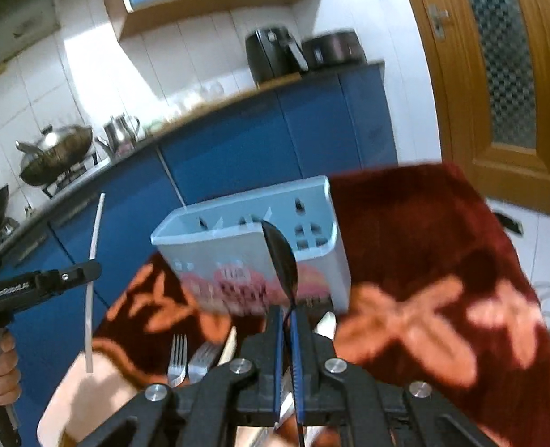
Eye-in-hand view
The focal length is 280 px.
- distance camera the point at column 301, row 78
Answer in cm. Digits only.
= 93.1
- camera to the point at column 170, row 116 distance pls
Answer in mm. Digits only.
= 902
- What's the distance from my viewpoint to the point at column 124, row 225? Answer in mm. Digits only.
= 694
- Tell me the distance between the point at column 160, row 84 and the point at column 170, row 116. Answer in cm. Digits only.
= 35.7
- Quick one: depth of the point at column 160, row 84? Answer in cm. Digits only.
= 109.0
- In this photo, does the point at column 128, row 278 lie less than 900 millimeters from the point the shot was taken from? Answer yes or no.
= Yes
